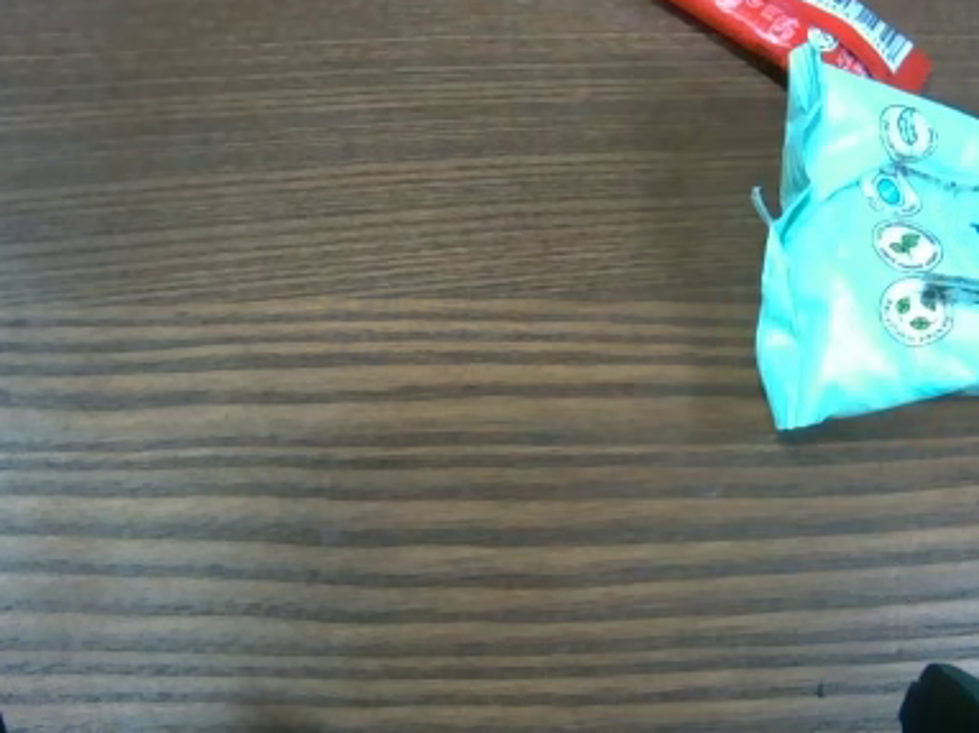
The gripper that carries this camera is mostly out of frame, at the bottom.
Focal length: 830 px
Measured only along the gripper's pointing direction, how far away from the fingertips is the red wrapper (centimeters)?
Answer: About 16 cm.
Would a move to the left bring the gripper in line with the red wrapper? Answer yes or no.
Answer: No.
